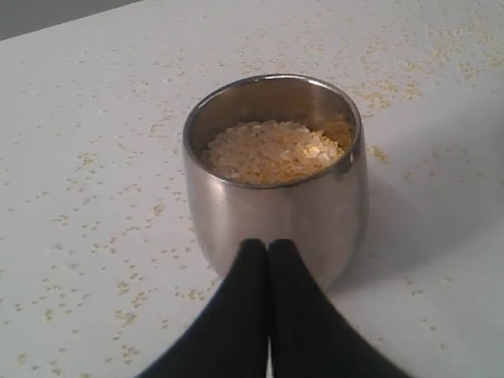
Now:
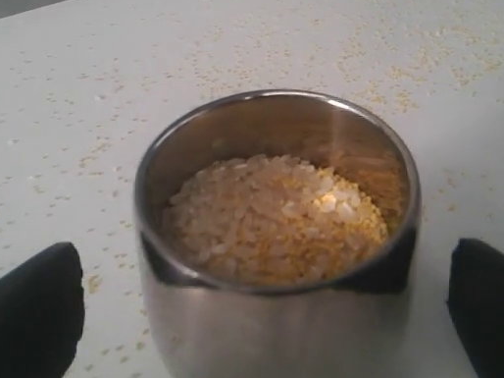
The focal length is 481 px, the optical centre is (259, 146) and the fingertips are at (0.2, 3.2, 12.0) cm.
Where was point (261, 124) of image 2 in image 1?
[272, 97]
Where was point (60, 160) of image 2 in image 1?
[136, 126]
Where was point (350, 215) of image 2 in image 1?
[326, 161]
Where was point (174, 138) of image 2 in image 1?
[211, 103]
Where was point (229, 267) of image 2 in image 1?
[240, 182]
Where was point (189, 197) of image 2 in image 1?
[220, 144]
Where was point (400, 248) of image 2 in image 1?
[343, 161]
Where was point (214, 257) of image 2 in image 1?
[231, 178]
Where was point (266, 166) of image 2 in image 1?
[274, 127]
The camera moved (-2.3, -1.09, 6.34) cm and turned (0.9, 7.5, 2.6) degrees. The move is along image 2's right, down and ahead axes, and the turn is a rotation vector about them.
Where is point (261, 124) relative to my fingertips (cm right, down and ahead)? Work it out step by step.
Same point in image 1: (272, 97)
Lens distortion: small
Corrected for the turn = (272, 97) rotated by (-0.9, -7.5, -2.6) degrees = (207, 105)
Shift in x = 207 - 261 = -54 px
Pixels from centre = 207 - 259 = -52 px
Depth = (focal length * move right - pixels from centre * move ahead) / shift = (481 * (-2.3) - (-52) * 6.34) / (-54) = (-1106.3 - (-329.68)) / (-54) = -776.62 / (-54) = 14.4 cm
Right of the camera = (x - centre x) * depth / focal length = (261 - 259) * 14.4 / 481 = 0.1 cm
Down from the camera = (y - centre y) * depth / focal length = (124 - 146) * 14.4 / 481 = -0.7 cm
Offset = (right, down, depth) - fingertips = (0.1, -0.7, 14.4) - (0.2, 3.2, 12.0) = (-0.1, -3.9, 2.4) cm
Is that point where the fingertips would close? no
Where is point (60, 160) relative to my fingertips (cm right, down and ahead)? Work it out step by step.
Same point in image 1: (136, 126)
Lens distortion: small
Corrected for the turn = (136, 126) rotated by (-0.9, -7.5, -2.6) degrees = (66, 140)
Shift in y = 140 - 160 = -20 px
Pixels from centre = 140 - 146 = -6 px
Depth = (focal length * move down - pixels from centre * move ahead) / shift = (481 * (-1.09) - (-6) * 6.34) / (-20) = (-524.29 - (-38.04)) / (-20) = -486.25 / (-20) = 24.3 cm
Right of the camera = (x - centre x) * depth / focal length = (60 - 259) * 24.3 / 481 = -10.1 cm
Down from the camera = (y - centre y) * depth / focal length = (160 - 146) * 24.3 / 481 = 0.7 cm
Offset = (right, down, depth) - fingertips = (-10.1, 0.7, 24.3) - (0.2, 3.2, 12.0) = (-10.3, -2.5, 12.3) cm
Is that point where the fingertips would close? no
